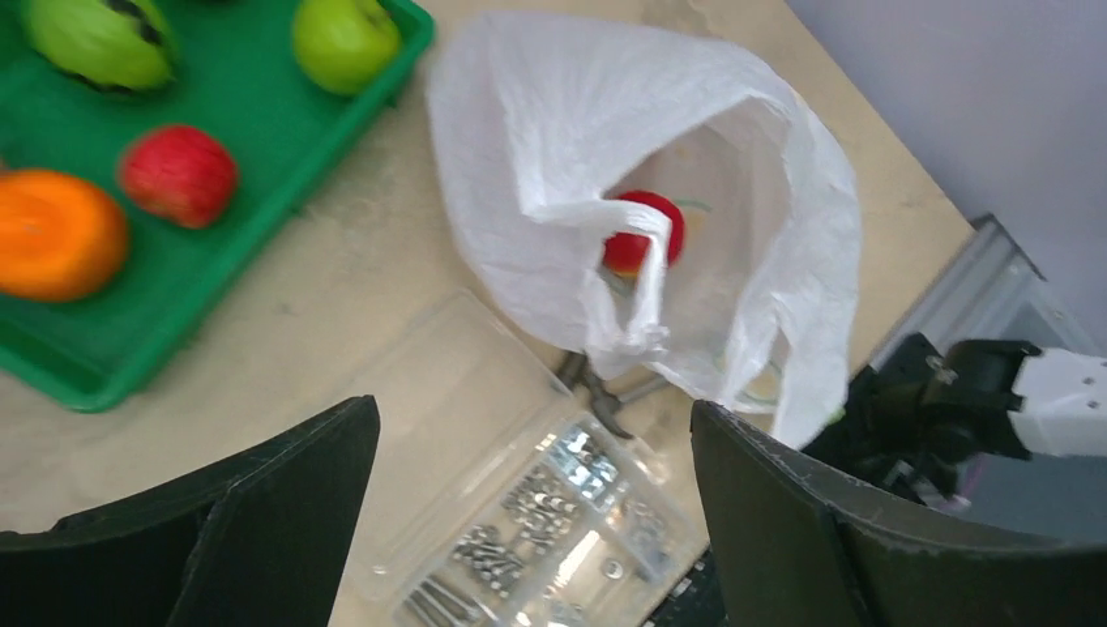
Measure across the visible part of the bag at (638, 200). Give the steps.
Real size: about 33.4 cm
Opposite edges: (431, 125), (857, 279)
Size in pixels = sqrt((857 - 431)^2 + (279 - 125)^2) = 453 px
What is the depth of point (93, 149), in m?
0.412
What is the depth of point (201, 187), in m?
0.383
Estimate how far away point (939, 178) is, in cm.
65.2
